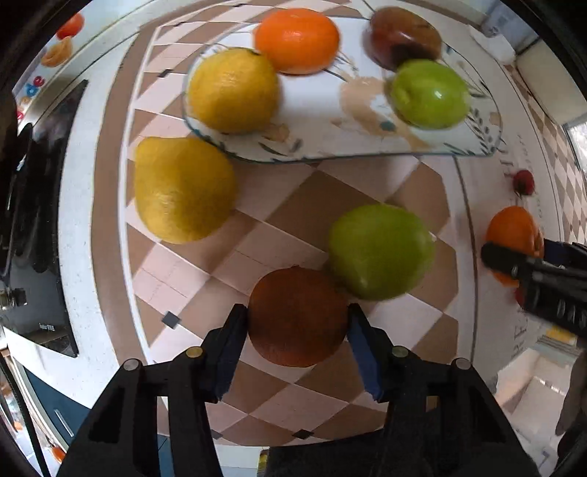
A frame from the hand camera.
How far off is the surface at x=276, y=432 from whoever took this picture, in cm? Reply in plain English.
The surface at x=276, y=432 has a depth from the camera of 14.6 cm.
What depth would a depth sensor at the camera report for the surface at x=160, y=95, in cm? Reply in plain English.
The surface at x=160, y=95 sits 14.9 cm from the camera.
Tell me the distance from the viewpoint to the surface at x=369, y=316. In cm, please. Reply in plain English.
The surface at x=369, y=316 has a depth from the camera of 14.6 cm.
Which of the surface at x=424, y=126 or the surface at x=441, y=339 is the shorter distance from the camera? Reply in plain English.
The surface at x=424, y=126 and the surface at x=441, y=339 differ in depth, and the closer of them is the surface at x=424, y=126.
